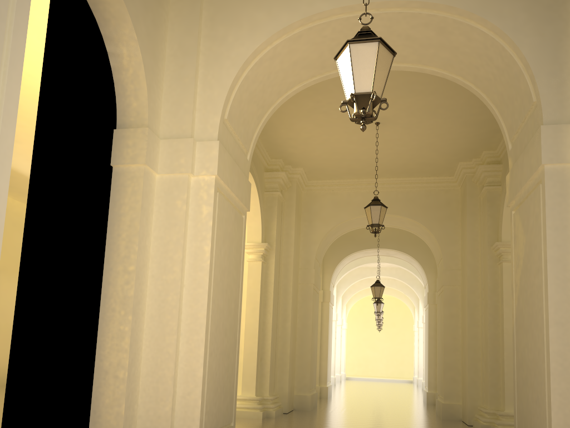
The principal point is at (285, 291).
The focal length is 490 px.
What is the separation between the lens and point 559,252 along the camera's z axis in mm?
4932

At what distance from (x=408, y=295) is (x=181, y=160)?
26.4m

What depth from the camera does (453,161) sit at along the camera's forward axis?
1250cm

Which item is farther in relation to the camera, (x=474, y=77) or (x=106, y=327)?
(x=474, y=77)

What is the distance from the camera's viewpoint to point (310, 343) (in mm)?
13825

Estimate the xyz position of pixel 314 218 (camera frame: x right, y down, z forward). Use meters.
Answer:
(0.86, -2.16, 14.30)

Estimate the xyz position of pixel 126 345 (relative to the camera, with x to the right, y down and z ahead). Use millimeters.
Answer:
(-1714, 577, 5277)

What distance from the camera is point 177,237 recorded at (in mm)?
5659

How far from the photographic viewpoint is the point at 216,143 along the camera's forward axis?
5.80 meters

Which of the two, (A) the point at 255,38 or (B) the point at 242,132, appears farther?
(B) the point at 242,132

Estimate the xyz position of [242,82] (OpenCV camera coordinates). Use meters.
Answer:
(-0.53, -2.63, 6.14)

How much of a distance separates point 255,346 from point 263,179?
14.1 feet

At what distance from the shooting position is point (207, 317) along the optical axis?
560 centimetres

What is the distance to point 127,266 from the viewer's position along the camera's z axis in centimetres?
540

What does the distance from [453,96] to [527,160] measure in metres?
4.50

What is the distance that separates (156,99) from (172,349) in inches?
117

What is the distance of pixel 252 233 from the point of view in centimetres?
1224

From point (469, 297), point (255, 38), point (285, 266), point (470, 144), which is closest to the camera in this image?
point (255, 38)

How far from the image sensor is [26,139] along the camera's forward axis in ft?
40.8

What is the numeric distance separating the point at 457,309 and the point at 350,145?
5236 millimetres

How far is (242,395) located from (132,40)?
837 centimetres

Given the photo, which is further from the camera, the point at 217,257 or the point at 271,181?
the point at 271,181

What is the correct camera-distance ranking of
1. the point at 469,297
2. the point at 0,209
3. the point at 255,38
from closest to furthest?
the point at 0,209, the point at 255,38, the point at 469,297
